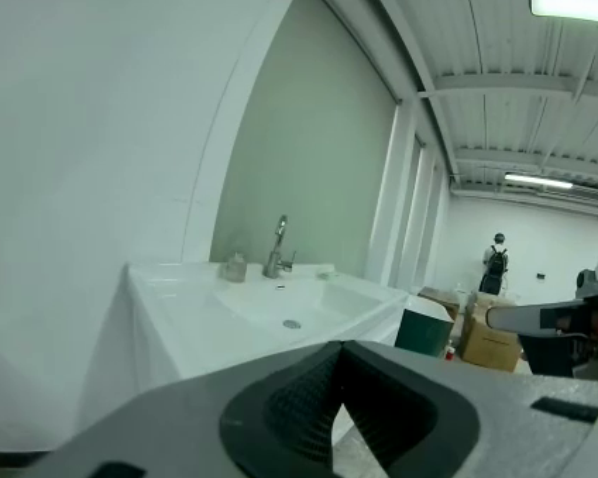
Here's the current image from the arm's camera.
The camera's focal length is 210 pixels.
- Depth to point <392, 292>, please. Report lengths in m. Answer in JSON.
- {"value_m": 0.984}
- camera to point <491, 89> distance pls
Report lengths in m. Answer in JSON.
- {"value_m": 1.347}
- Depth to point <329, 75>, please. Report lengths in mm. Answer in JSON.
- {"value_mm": 1198}
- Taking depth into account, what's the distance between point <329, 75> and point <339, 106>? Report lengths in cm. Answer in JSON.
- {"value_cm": 22.2}
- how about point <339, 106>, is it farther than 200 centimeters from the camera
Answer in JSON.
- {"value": false}
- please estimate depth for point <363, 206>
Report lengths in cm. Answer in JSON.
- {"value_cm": 178.0}
